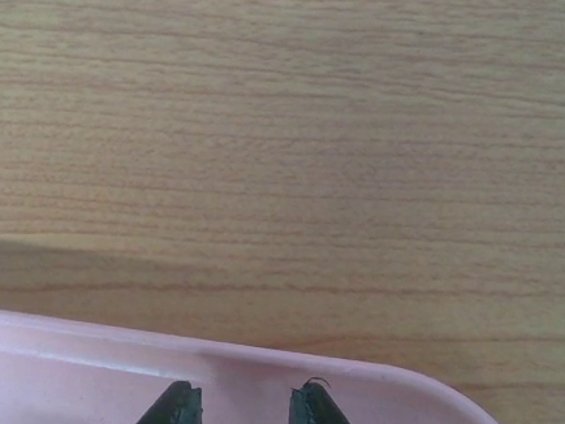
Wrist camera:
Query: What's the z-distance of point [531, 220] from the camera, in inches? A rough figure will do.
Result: 5 in
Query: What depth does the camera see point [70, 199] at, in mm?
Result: 118 mm
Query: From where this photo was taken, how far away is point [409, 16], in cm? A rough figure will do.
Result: 13 cm
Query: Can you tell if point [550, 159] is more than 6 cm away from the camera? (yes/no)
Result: Yes
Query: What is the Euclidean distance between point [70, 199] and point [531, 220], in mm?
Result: 105 mm
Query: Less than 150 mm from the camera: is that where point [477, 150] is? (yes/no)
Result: Yes
